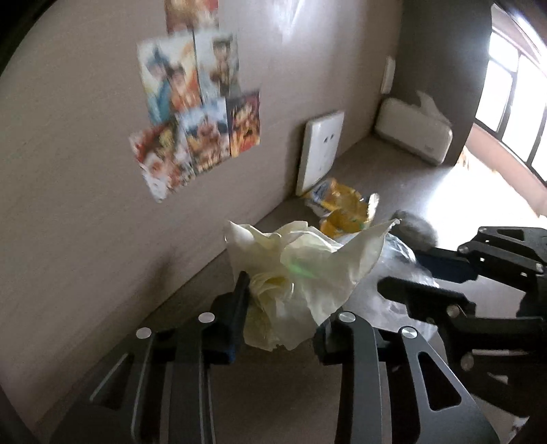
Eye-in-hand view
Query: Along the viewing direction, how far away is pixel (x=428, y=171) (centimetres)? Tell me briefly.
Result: Seen from the camera, pixel (x=428, y=171) lies at a depth of 31.3 cm.
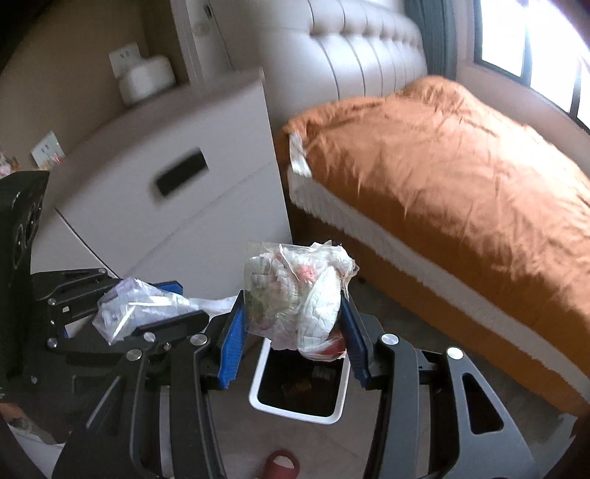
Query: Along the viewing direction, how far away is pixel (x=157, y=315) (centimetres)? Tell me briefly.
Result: Seen from the camera, pixel (x=157, y=315) lies at a depth of 11.4 cm.
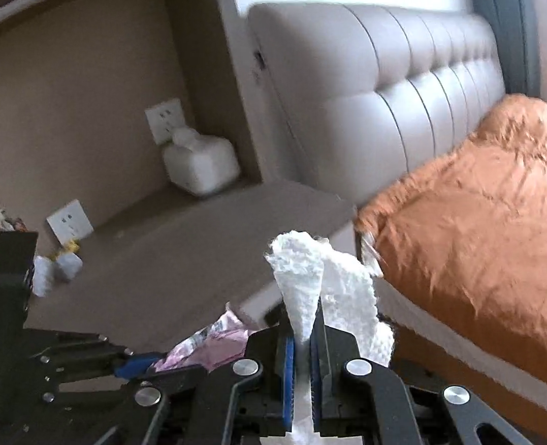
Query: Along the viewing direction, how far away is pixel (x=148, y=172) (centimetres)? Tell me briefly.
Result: Seen from the camera, pixel (x=148, y=172) lies at a depth of 67.2 cm.
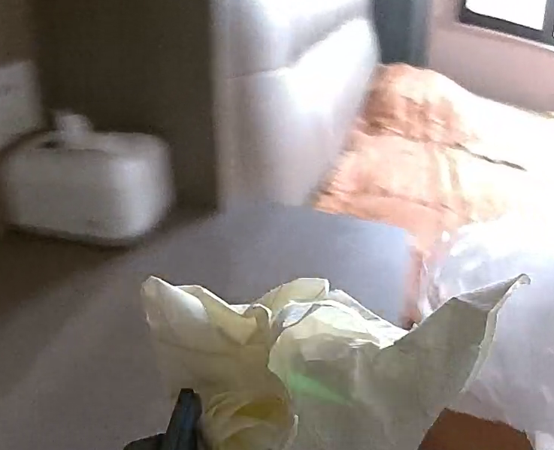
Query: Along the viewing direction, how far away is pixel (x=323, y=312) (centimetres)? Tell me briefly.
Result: Seen from the camera, pixel (x=323, y=312) lies at a depth of 9.1 cm.
